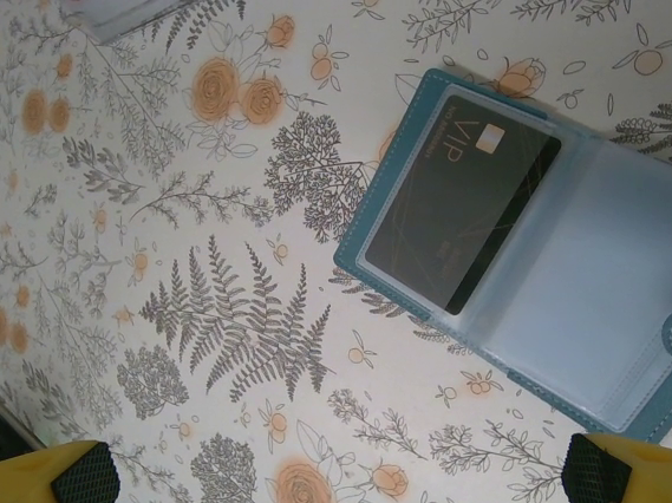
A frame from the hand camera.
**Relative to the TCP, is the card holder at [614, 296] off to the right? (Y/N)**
Y.

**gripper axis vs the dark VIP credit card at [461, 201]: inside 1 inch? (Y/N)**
N.

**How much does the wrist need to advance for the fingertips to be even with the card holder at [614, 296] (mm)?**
89 millimetres.

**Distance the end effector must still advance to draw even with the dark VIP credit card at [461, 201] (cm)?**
13 centimetres.

